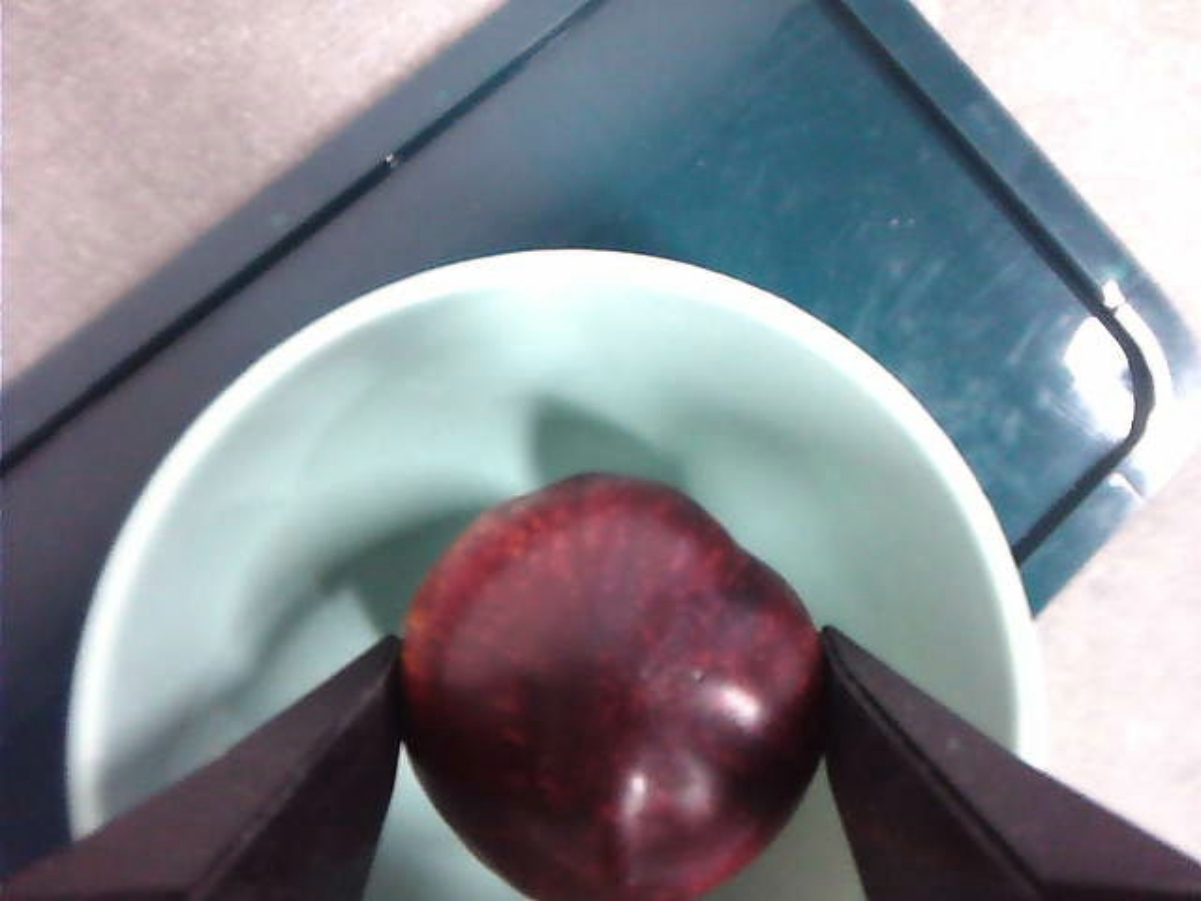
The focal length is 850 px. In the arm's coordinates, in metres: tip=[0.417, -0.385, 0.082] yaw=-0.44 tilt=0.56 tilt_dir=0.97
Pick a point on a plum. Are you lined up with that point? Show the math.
Plum: pixel (614, 684)
Going straight down, the gripper lands at: (621, 656)
Error right in the image ≈ -0.003 m
Error up in the image ≈ -0.003 m
Image right, in the arm's axes = (cos(yaw), sin(yaw)) = (cos(-0.44), sin(-0.44)) = (0.905, -0.426)
Image up, in the arm's axes = (-sin(yaw), cos(yaw)) = (0.426, 0.905)
Move = error right · image right + error up · image up = -0.003 · (0.905, -0.426) + (-0.003) · (0.426, 0.905) = (-0.004, -0.001) m
New position = tip + move = (0.417, -0.385) + (-0.004, -0.001) = (0.413, -0.386) m
Length of the move = √((-0.004)² + (-0.001)²) = 0.004 m
Lined up (within 0.02 m)? 0.004 < 0.02, so yes
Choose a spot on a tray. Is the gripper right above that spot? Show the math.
Tray: pixel (790, 169)
Going straight down, the gripper lands at: (621, 656)
Error right in the image ≈ 0.039 m
Error up in the image ≈ 0.097 m
Image right, in the arm's axes = (cos(yaw), sin(yaw)) = (cos(-0.44), sin(-0.44)) = (0.905, -0.426)
Image up, in the arm's axes = (-sin(yaw), cos(yaw)) = (0.426, 0.905)
Move = error right · image right + error up · image up = 0.039 · (0.905, -0.426) + 0.097 · (0.426, 0.905) = (0.077, 0.071) m
New position = tip + move = (0.417, -0.385) + (0.077, 0.071) = (0.494, -0.314) m
Length of the move = √(0.077² + 0.071²) = 0.105 m
Lined up (within 0.02 m)? 0.105 ≥ 0.02, so no
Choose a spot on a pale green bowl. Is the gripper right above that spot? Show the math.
Pale green bowl: pixel (284, 488)
Going straight down, the gripper lands at: (621, 656)
Error right in the image ≈ -0.049 m
Error up in the image ≈ 0.024 m
Image right, in the arm's axes = (cos(yaw), sin(yaw)) = (cos(-0.44), sin(-0.44)) = (0.905, -0.426)
Image up, in the arm's axes = (-sin(yaw), cos(yaw)) = (0.426, 0.905)
Move = error right · image right + error up · image up = -0.049 · (0.905, -0.426) + 0.024 · (0.426, 0.905) = (-0.034, 0.043) m
New position = tip + move = (0.417, -0.385) + (-0.034, 0.043) = (0.383, -0.342) m
Length of the move = √((-0.034)² + 0.043²) = 0.055 m
Lined up (within 0.02 m)? 0.055 ≥ 0.02, so no
